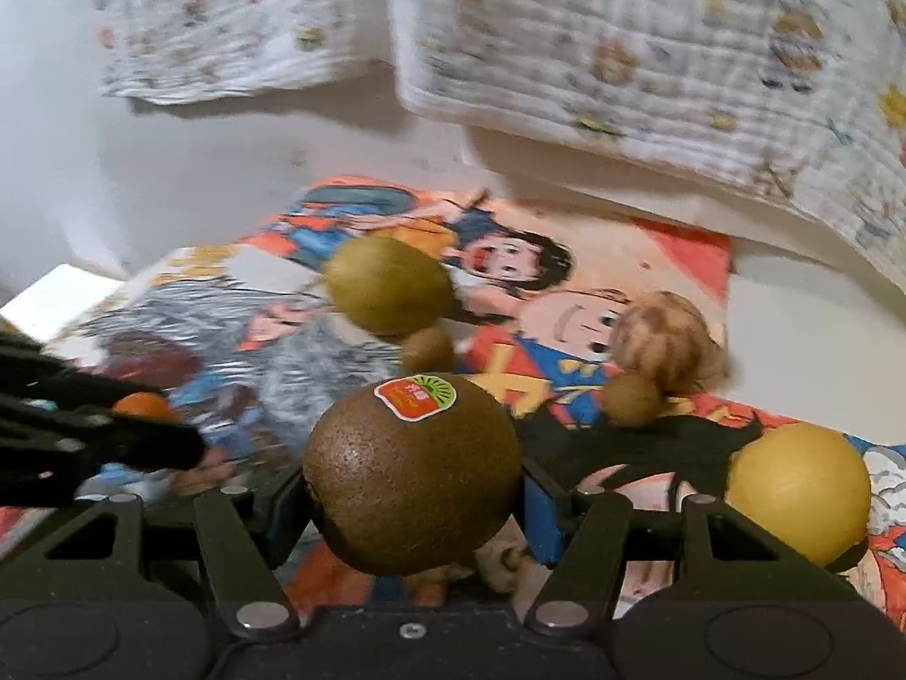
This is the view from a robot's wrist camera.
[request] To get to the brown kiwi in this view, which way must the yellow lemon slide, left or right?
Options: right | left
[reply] left
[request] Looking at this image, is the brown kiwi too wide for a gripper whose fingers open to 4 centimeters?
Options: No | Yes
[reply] Yes
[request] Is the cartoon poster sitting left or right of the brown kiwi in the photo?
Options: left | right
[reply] right
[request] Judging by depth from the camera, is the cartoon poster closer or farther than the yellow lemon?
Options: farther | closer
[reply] farther
